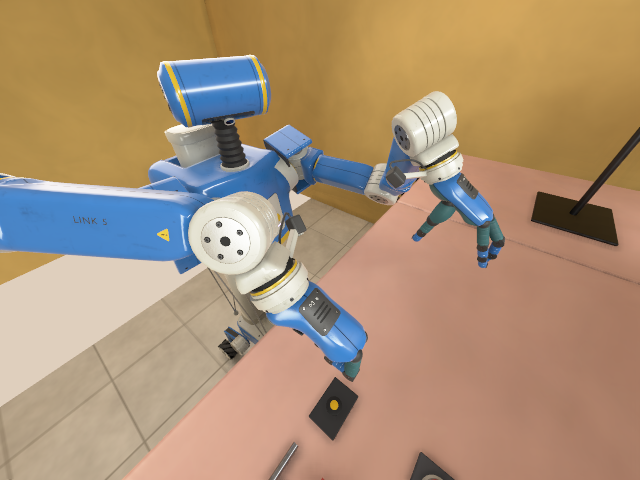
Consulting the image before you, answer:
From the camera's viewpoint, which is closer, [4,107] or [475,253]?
[475,253]

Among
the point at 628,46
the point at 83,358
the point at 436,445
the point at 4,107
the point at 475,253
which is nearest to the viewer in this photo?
the point at 436,445

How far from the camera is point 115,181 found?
229.5 centimetres

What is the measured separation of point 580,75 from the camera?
1128 mm

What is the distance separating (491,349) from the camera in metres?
0.551

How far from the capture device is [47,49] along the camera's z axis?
5.550 ft

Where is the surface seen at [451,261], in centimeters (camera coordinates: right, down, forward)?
(42.3, 6.9, 75.9)

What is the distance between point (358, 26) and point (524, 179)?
1.431 m

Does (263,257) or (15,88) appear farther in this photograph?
(15,88)

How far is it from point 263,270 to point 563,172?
73.92 inches

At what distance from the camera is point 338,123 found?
6.821 ft

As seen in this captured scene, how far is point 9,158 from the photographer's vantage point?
175.1cm

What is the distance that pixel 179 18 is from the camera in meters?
2.187

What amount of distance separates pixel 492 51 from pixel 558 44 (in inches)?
10.49

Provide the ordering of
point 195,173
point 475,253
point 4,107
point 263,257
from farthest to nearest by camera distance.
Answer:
point 4,107
point 475,253
point 195,173
point 263,257

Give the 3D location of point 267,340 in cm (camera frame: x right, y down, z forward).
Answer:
(-12.9, 24.8, 58.1)

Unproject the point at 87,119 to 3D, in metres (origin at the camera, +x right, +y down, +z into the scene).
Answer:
(-1.954, -1.013, 1.983)

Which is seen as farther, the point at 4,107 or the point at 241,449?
the point at 4,107

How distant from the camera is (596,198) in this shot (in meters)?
1.004

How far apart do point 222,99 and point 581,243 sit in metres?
1.174

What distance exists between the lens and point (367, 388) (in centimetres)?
49.8

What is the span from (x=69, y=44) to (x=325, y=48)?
1.909 meters

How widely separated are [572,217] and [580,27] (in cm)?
90.9
